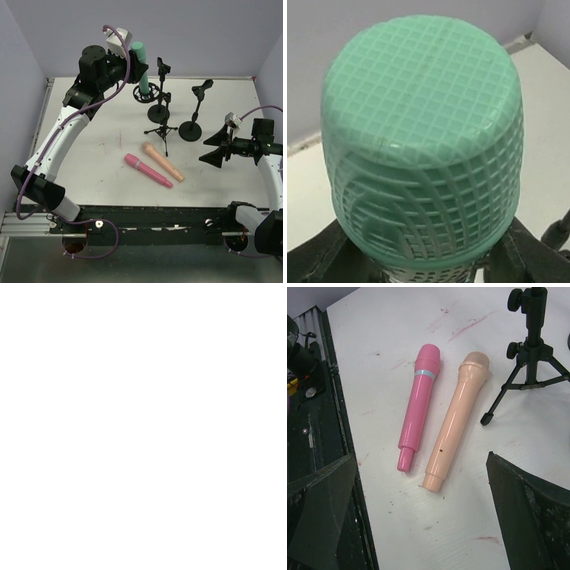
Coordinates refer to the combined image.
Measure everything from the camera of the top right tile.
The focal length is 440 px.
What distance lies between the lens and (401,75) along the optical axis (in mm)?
86

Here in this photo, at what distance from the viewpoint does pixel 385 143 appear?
0.077 metres

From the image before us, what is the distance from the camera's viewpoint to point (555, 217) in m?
0.640

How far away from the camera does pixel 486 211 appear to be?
0.308 feet

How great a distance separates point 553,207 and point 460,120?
61.1 cm

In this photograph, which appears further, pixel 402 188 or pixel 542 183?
pixel 542 183

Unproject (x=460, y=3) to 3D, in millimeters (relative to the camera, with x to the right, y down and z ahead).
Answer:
(52, -222, 710)

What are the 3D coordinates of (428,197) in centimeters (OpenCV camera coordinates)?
(0.0, 1.1, 8.4)

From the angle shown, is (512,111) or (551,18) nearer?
(512,111)

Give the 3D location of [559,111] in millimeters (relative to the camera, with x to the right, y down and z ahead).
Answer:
(238, -53, 782)

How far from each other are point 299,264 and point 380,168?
0.031 metres

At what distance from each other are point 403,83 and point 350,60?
13mm

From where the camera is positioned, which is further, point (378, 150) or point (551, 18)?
point (551, 18)

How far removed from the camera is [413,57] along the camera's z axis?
0.089m

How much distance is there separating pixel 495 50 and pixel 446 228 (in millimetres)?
38

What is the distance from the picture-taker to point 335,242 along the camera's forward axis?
10.7 cm

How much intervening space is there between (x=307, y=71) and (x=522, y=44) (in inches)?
18.58

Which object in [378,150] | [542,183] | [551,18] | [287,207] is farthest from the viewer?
[551,18]

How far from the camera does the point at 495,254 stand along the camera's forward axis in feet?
0.385

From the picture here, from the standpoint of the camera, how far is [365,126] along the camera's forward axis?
79mm

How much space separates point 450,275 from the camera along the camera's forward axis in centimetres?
11.4

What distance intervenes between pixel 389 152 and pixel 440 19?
3.4cm

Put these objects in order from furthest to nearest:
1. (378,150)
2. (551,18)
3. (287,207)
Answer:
(551,18) > (287,207) > (378,150)
